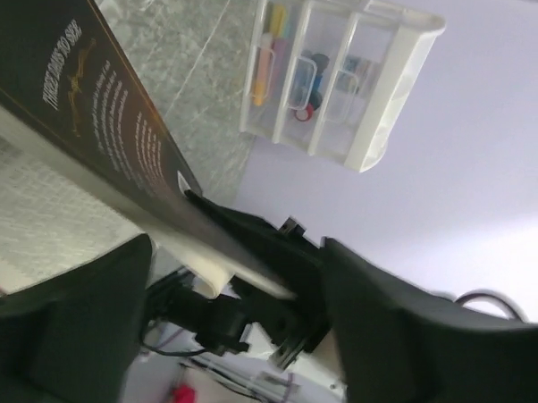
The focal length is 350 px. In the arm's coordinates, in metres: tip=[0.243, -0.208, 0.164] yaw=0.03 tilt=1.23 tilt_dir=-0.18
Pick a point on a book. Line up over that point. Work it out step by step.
Book: pixel (54, 85)
Where the gripper would land: (195, 228)
Error right in the image ≈ 0.016 m (measured in the arm's xy plane; from this camera angle, the point appears left of the landing spot)
Error up in the image ≈ 0.049 m
Image right, in the arm's axes = (cos(yaw), sin(yaw)) = (cos(0.03), sin(0.03)) = (1.000, 0.030)
Image up, in the arm's axes = (-sin(yaw), cos(yaw)) = (-0.030, 1.000)
Move = error right · image right + error up · image up = 0.016 · (1.000, 0.030) + 0.049 · (-0.030, 1.000) = (0.015, 0.049) m
Goal = tip + move = (0.243, -0.208) + (0.015, 0.049) = (0.258, -0.159) m
Length of the move = √(0.015² + 0.049²) = 0.051 m
Already lined up (within 0.02 m)? 0.051 ≥ 0.02, so no
